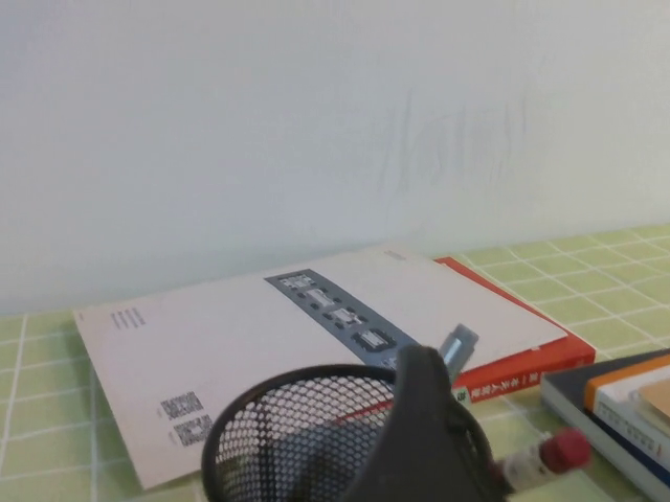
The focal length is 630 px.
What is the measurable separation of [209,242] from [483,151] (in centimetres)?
26.7

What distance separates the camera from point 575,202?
0.652 metres

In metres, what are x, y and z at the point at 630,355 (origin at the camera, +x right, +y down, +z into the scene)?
(0.208, 0.066, 0.441)

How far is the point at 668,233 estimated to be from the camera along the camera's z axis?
65.7 cm

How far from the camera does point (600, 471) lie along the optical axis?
334 mm

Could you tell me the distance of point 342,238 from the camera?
1.934ft

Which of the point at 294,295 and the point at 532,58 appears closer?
the point at 294,295

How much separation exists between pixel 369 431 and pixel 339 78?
35.5 cm

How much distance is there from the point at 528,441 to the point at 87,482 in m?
0.240

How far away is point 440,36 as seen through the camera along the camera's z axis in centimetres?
54.1

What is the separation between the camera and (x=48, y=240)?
510 millimetres

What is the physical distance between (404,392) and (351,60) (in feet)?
1.533

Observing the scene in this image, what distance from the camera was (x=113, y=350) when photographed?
43.0 centimetres

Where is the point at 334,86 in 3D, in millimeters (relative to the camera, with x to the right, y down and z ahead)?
(5, -145, 531)

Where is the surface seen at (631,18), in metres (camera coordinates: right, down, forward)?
(0.280, -0.224, 0.590)

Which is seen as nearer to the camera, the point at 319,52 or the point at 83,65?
the point at 83,65

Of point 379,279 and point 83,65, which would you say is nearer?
point 83,65

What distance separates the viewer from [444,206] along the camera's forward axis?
60.9 cm

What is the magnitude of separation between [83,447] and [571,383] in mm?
283

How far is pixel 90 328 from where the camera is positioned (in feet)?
1.512

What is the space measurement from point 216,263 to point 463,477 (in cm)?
50.0

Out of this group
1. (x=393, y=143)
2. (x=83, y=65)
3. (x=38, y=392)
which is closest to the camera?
(x=38, y=392)

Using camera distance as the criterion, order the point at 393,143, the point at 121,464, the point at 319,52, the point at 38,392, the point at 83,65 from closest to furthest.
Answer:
1. the point at 121,464
2. the point at 38,392
3. the point at 83,65
4. the point at 319,52
5. the point at 393,143
